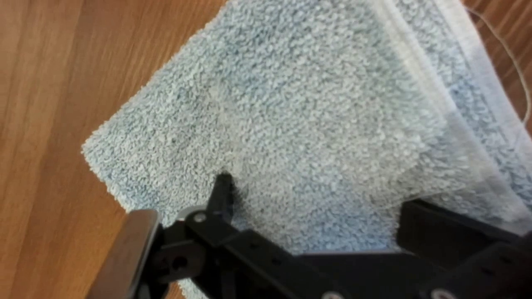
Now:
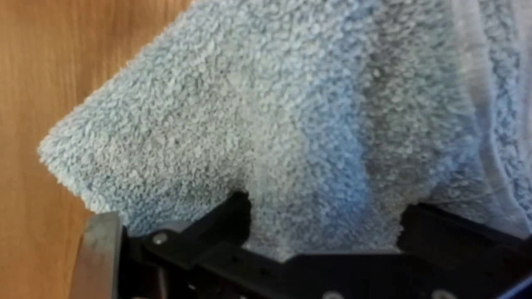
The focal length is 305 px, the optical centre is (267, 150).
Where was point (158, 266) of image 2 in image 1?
on the gripper
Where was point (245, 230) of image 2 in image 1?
on the gripper
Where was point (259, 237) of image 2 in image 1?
on the gripper
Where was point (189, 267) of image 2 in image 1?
on the gripper
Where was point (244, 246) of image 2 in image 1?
on the gripper
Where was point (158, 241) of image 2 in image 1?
on the gripper
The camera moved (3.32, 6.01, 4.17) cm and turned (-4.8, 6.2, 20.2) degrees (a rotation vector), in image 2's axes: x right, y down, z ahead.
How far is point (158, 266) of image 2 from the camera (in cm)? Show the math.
Match in image 1: it moves with the camera, so can't triangulate
Estimated depth ≈ 8.8 cm
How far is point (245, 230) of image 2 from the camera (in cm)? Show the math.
Match in image 1: it moves with the camera, so can't triangulate
Estimated depth ≈ 9.7 cm
